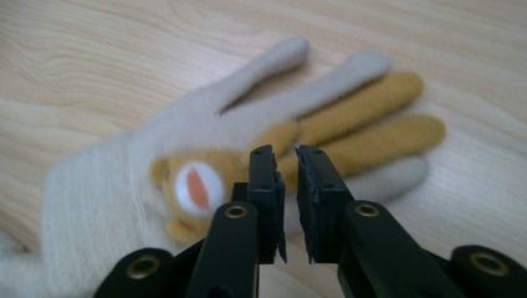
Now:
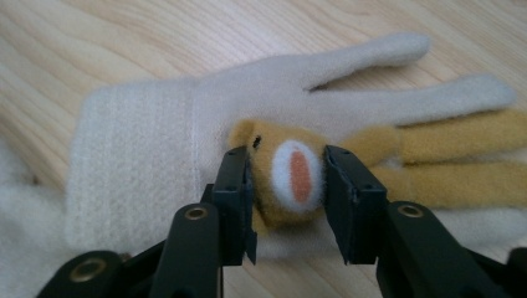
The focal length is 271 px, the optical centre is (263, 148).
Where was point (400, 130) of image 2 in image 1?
[304, 119]
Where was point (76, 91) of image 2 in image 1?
[45, 169]
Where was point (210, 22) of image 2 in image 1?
[138, 80]
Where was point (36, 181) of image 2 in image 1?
[26, 250]
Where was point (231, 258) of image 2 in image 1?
on the gripper
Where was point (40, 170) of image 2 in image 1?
[29, 241]
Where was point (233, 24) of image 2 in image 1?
[155, 76]
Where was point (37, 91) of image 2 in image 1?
[16, 178]
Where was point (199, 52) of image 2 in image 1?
[133, 107]
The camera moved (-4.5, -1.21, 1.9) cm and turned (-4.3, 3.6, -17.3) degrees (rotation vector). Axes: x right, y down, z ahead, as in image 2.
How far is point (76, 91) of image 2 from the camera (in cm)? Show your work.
Match in image 1: (45, 169)
Lens distortion: small
Without the rotation = (45, 169) rotated by (4.3, -3.6, 17.3) degrees = (21, 77)
Shift in x = 21 - 76 = -55 px
Pixels from centre = 21 - 263 = -242 px
Depth = (focal length · move right - pixels from centre · move ahead) / shift = (271 · (-4.5) - (-242) · 1.9) / (-55) = (-1219.5 - (-459.8)) / (-55) = -759.7 / (-55) = 13.8 cm
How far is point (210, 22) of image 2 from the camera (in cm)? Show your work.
Match in image 1: (138, 80)
Lens distortion: small
Without the rotation = (138, 80) rotated by (4.3, -3.6, 17.3) degrees = (144, 17)
Shift in x = 144 - 210 = -66 px
Pixels from centre = 144 - 263 = -119 px
Depth = (focal length · move right - pixels from centre · move ahead) / shift = (271 · (-4.5) - (-119) · 1.9) / (-66) = (-1219.5 - (-226.1)) / (-66) = -993.4 / (-66) = 15.1 cm
